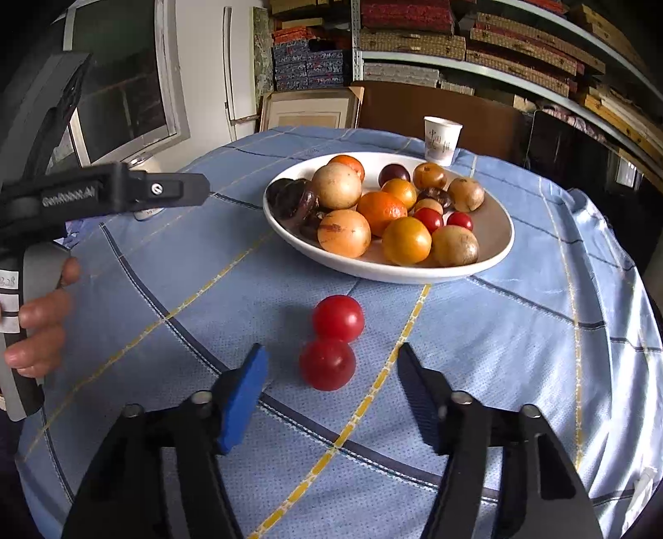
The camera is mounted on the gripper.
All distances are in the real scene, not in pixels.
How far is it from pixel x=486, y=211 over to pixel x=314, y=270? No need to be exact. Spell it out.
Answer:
twenty centimetres
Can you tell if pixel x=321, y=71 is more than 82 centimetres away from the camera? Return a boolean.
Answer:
true
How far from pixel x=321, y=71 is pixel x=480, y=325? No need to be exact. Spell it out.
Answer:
one hundred sixty centimetres
